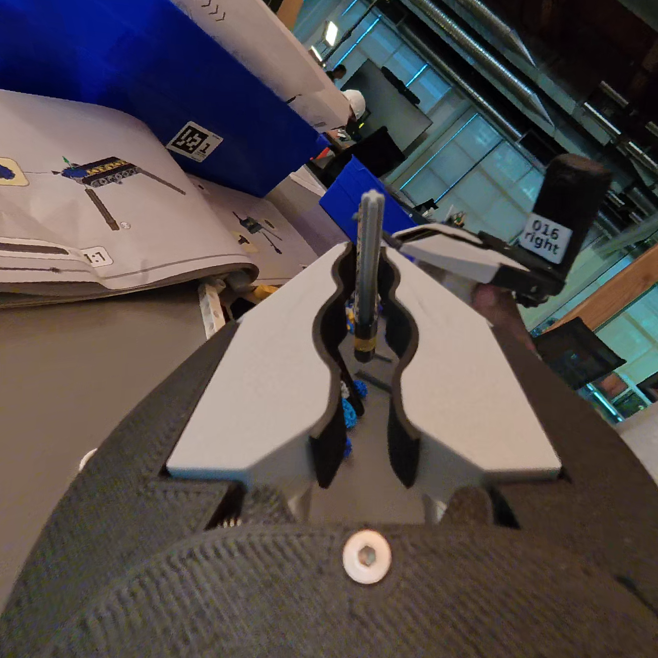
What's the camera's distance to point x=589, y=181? Point x=589, y=181 sits 25.8 centimeters from the camera.
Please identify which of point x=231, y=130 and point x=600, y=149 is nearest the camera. Of point x=231, y=130 and point x=600, y=149, the camera is closer to point x=231, y=130.
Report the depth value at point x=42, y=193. Relative to the camera, point x=42, y=193 sits at a depth of 19.2 centimeters.
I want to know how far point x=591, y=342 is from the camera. Relative to the camera, point x=591, y=342 sits at a depth of 228.1 centimeters.
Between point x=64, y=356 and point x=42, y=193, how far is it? The vector from point x=42, y=193 to point x=64, y=356 has a length of 8.7 centimeters.
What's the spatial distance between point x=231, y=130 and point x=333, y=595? From point x=231, y=130 to point x=333, y=595 it is 35.6 centimeters.
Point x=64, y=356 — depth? The z-distance from the camera to point x=64, y=356 is 15.7 centimeters.
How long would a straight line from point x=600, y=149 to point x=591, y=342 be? Taking depth into account, point x=600, y=149 and point x=591, y=342 are 346.1 centimeters apart.
